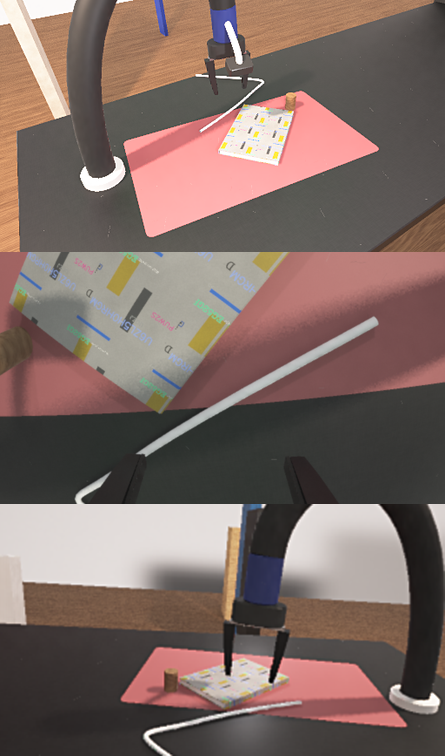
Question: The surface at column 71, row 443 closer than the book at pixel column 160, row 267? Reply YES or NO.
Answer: NO.

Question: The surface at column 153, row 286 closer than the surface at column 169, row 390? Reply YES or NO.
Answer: YES.

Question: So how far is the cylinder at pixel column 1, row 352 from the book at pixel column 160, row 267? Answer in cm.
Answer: 12.0 centimeters.

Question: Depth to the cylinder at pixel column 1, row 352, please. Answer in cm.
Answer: 14.1 centimeters.

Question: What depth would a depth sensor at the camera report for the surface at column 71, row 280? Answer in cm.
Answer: 14.4 centimeters.

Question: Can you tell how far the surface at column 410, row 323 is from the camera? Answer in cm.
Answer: 16.2 centimeters.

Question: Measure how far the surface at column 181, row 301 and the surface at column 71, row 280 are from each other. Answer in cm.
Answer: 7.2 centimeters.

